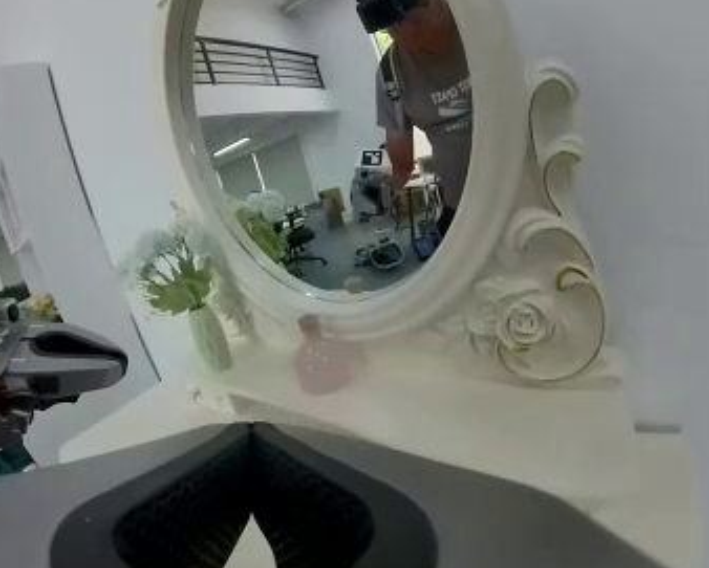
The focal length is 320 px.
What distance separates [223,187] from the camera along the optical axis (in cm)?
54.4

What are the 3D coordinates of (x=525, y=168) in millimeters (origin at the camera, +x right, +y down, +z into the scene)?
(163, -102, 287)

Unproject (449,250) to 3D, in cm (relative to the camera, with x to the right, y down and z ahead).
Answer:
(10.3, -3.5, 34.9)

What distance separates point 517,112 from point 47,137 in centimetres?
133.8

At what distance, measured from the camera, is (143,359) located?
1084mm

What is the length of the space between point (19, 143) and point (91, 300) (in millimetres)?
646

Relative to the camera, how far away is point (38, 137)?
677mm

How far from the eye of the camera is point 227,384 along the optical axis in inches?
19.74

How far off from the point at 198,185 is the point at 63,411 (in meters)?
1.029

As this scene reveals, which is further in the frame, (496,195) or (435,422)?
(435,422)

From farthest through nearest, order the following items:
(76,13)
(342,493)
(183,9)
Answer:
1. (76,13)
2. (183,9)
3. (342,493)

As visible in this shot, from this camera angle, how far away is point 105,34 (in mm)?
488

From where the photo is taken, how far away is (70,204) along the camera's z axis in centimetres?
80.6

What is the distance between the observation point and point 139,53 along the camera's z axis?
473 mm

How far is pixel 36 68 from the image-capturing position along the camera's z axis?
62.4 centimetres

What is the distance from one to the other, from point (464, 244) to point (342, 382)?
249mm

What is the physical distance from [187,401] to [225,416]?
0.123m

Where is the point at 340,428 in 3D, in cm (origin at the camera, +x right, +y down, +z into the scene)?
(-1.1, 18.2, 39.0)

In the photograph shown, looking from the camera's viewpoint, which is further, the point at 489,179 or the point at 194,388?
the point at 194,388

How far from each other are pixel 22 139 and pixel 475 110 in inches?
51.67

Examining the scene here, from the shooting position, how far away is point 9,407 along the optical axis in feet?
0.537

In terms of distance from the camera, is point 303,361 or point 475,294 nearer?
point 475,294

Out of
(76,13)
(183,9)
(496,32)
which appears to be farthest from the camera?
(76,13)
